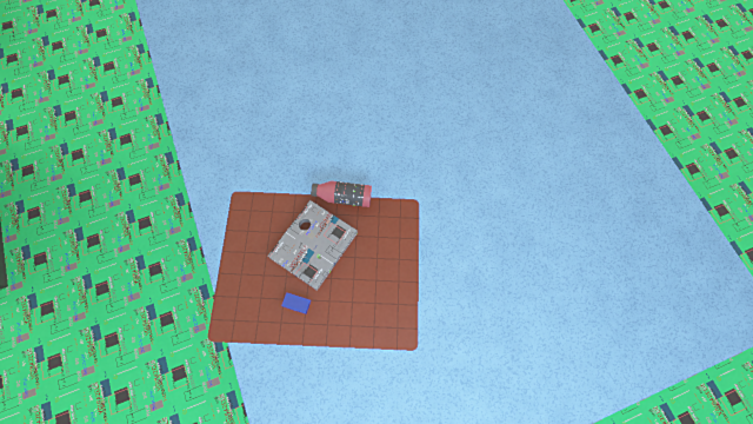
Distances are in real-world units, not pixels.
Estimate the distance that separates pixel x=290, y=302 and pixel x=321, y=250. 12.7 centimetres
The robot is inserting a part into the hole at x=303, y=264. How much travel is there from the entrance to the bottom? 0.6 centimetres
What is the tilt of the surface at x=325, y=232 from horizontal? 0 deg
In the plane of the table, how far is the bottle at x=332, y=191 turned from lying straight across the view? 7 deg
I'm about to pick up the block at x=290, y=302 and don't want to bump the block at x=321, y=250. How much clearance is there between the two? 2.5 centimetres
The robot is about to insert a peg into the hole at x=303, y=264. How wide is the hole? 3.4 centimetres
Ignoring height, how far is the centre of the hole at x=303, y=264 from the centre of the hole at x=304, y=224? 8.9 centimetres
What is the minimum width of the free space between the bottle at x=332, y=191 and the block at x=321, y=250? 1.0 centimetres
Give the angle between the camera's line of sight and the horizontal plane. 71 deg
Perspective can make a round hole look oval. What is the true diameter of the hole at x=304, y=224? 2.7 centimetres
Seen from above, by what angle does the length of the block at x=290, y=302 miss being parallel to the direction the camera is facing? 76 deg
